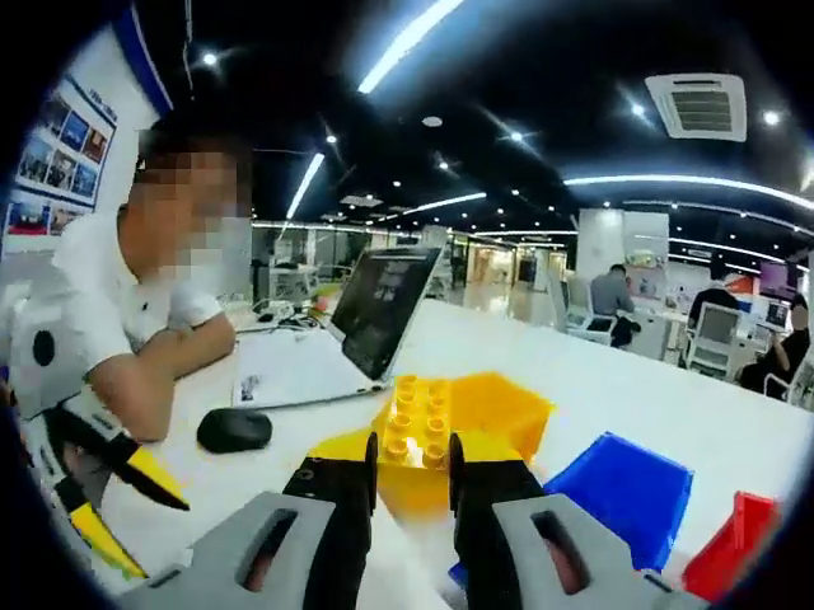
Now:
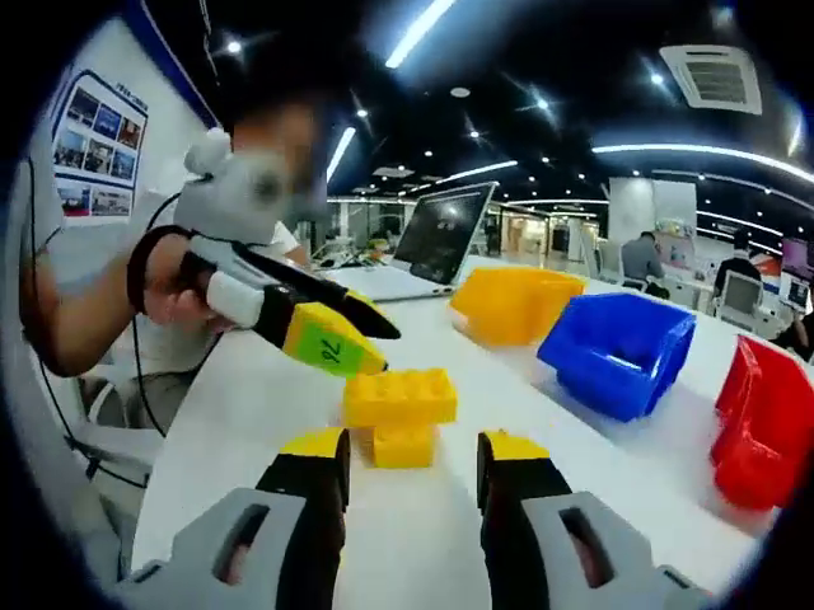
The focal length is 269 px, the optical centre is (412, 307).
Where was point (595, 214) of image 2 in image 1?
[563, 244]
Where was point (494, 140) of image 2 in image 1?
[464, 171]
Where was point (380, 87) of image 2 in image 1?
[351, 113]
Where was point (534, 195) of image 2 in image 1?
[502, 226]
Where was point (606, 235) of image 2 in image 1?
[573, 267]
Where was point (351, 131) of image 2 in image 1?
[320, 157]
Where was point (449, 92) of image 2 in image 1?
[421, 121]
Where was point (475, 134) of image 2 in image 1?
[444, 165]
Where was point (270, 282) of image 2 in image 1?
moved
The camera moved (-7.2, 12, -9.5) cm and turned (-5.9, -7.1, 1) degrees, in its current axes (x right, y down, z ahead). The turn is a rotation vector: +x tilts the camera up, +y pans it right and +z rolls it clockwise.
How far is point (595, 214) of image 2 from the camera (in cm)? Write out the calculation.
Match in image 1: (563, 244)
Lens distortion: too large to triangulate
Depth: about 416.4 cm
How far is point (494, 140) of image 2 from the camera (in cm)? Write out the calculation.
Match in image 1: (464, 171)
Lens distortion: too large to triangulate
Depth: about 352.6 cm
